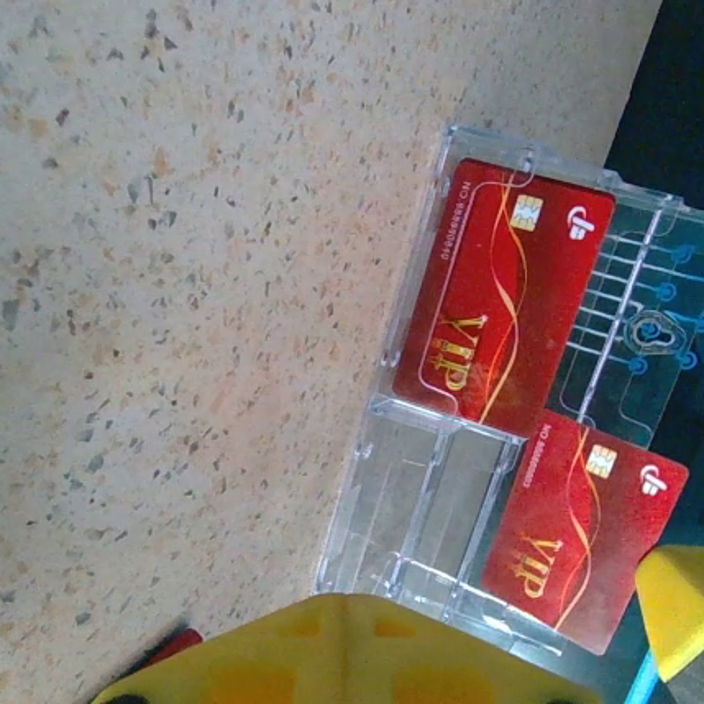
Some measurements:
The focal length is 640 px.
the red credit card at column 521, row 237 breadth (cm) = 5
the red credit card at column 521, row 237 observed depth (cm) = 22
